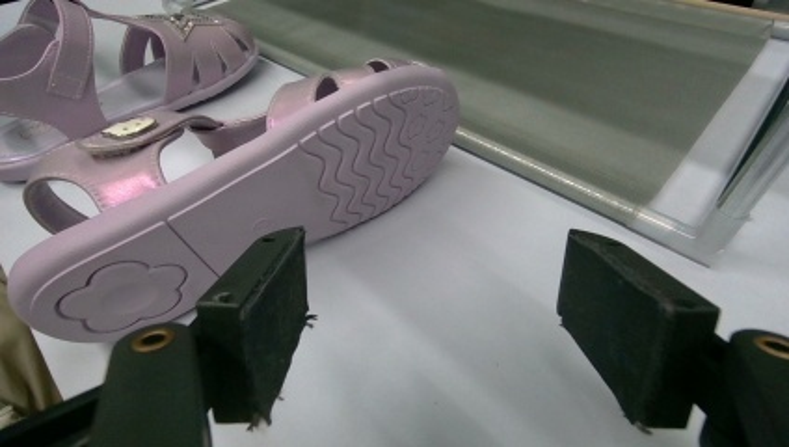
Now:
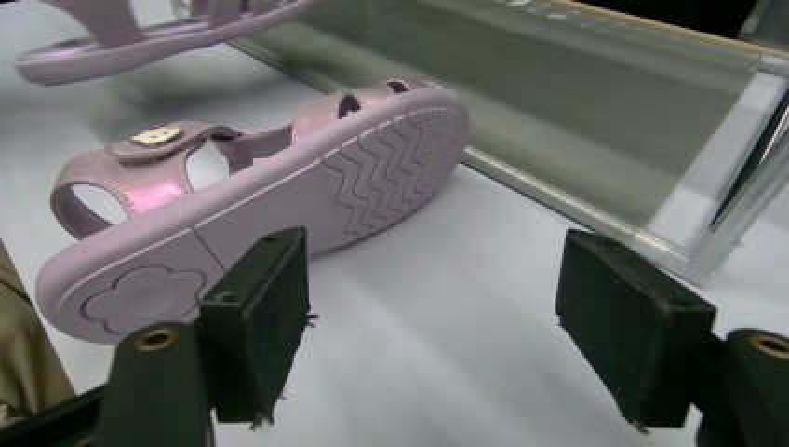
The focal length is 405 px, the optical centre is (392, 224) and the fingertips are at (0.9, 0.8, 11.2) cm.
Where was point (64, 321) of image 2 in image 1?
[40, 320]
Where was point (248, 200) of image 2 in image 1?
[223, 189]
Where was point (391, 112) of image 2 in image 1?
[370, 92]
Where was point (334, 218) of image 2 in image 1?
[317, 207]
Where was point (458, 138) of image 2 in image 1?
[446, 119]
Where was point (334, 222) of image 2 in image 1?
[318, 211]
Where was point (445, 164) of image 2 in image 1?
[435, 147]
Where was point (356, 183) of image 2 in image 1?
[338, 169]
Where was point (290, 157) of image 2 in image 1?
[265, 143]
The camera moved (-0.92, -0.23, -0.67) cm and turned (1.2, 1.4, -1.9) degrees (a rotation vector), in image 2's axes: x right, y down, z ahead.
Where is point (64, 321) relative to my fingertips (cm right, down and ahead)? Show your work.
Match in image 1: (40, 320)
Lens distortion: small
With the camera's turn undone = (40, 320) rotated by (-1.2, -1.4, 1.9) degrees = (17, 319)
Shift in x = 17 - 64 = -47 px
Pixels from centre = 17 - 392 = -375 px
Depth = (focal length * move right - pixels from centre * move ahead) / shift = (405 * (-0.92) - (-375) * (-0.67)) / (-47) = (-372.6 - 251.25) / (-47) = -623.85 / (-47) = 13.3 cm
Right of the camera = (x - centre x) * depth / focal length = (64 - 392) * 13.3 / 405 = -10.8 cm
Down from the camera = (y - centre y) * depth / focal length = (321 - 224) * 13.3 / 405 = 3.2 cm
Offset = (right, down, depth) - fingertips = (-10.8, 3.2, 13.3) - (0.9, 0.8, 11.2) = (-11.7, 2.4, 2.1) cm
Between the fingers? no
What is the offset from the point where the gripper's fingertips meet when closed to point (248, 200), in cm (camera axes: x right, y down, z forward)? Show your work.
Match in image 1: (223, 189)
Lens distortion: small
With the camera's turn undone = (223, 189) rotated by (-1.2, -1.4, 1.9) degrees = (213, 191)
Shift in x = 213 - 248 = -35 px
Pixels from centre = 213 - 392 = -179 px
Depth = (focal length * move right - pixels from centre * move ahead) / shift = (405 * (-0.92) - (-179) * (-0.67)) / (-35) = (-372.6 - 119.93) / (-35) = -492.53 / (-35) = 14.1 cm
Right of the camera = (x - centre x) * depth / focal length = (248 - 392) * 14.1 / 405 = -5.0 cm
Down from the camera = (y - centre y) * depth / focal length = (200 - 224) * 14.1 / 405 = -0.8 cm
Offset = (right, down, depth) - fingertips = (-5.0, -0.8, 14.1) - (0.9, 0.8, 11.2) = (-5.9, -1.6, 2.9) cm
Between the fingers? no
